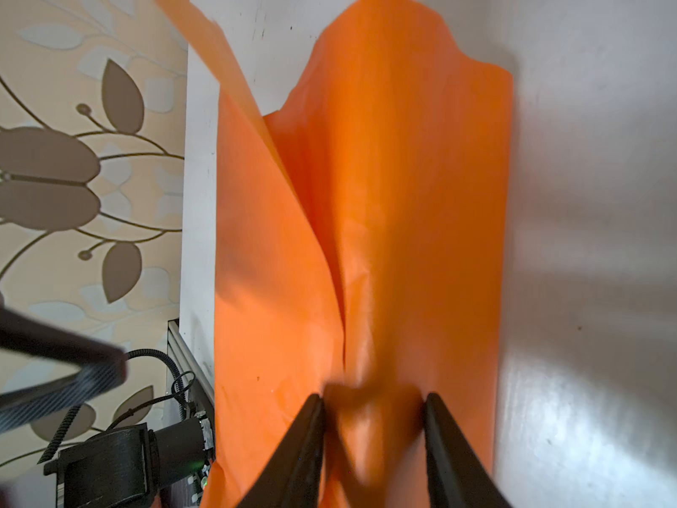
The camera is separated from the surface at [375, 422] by 8.2 centimeters.
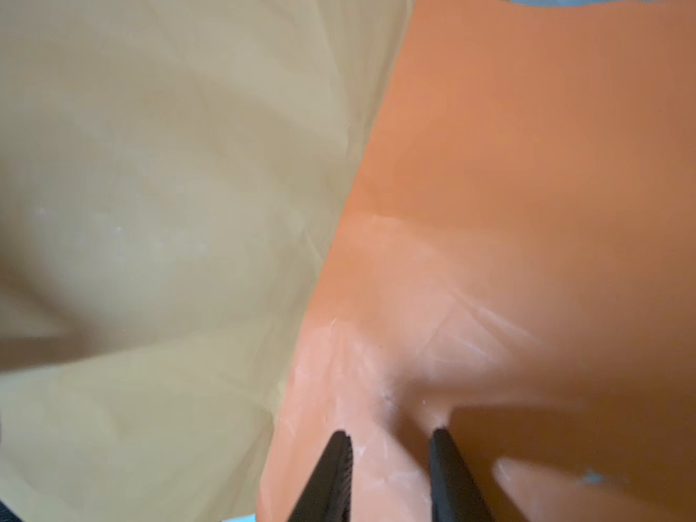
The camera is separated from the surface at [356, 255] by 11.9 centimeters.
